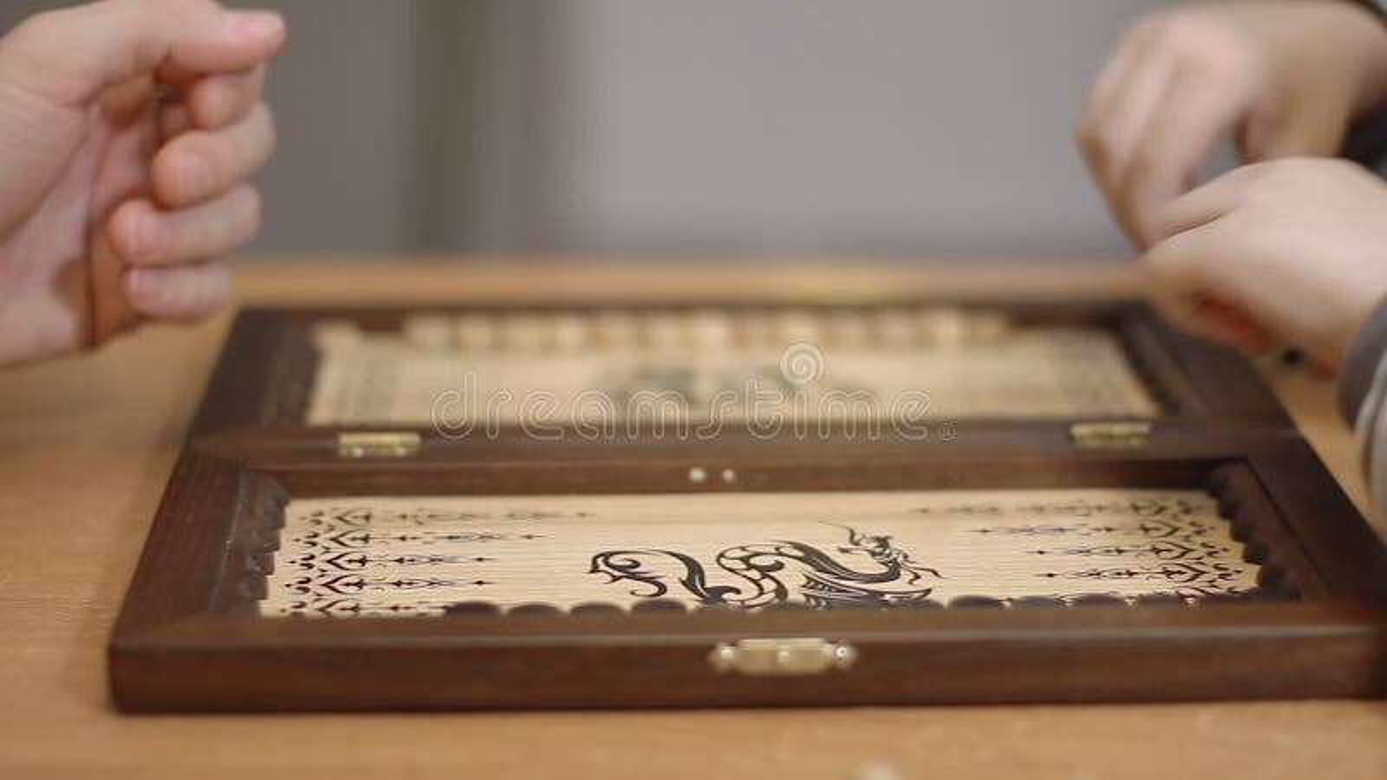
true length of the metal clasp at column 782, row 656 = 42 millimeters
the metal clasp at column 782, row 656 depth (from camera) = 697 millimeters
